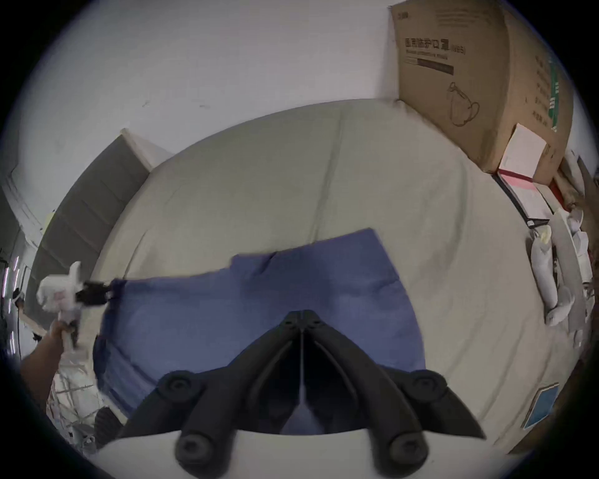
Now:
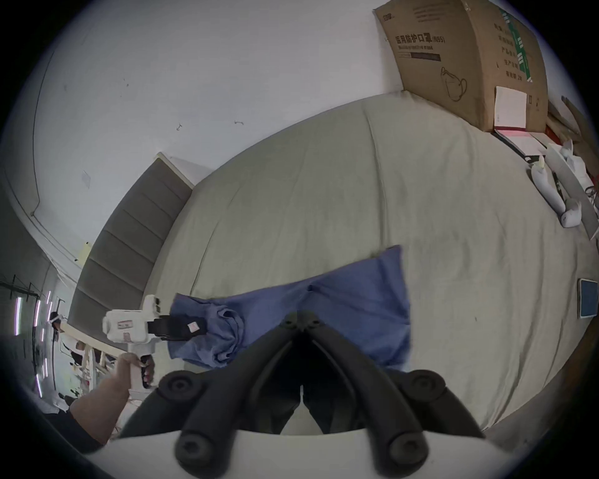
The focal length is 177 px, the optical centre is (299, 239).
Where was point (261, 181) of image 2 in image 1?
[197, 186]
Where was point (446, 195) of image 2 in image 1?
[406, 274]
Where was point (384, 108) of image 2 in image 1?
[367, 117]
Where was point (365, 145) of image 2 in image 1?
[322, 161]
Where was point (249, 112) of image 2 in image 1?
[218, 96]
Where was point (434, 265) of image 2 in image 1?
hidden
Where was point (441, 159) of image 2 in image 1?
[419, 207]
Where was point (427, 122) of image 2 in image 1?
[415, 145]
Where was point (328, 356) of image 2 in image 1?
on the gripper
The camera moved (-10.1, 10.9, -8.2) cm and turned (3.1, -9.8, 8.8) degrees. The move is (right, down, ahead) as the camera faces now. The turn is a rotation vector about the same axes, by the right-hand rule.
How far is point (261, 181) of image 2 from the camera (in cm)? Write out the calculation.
Match in image 1: (197, 186)
Lens distortion: too large to triangulate
Depth ~ 56.4 cm
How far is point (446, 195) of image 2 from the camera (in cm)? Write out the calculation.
Match in image 1: (406, 274)
Lens distortion: too large to triangulate
Depth ~ 24.1 cm
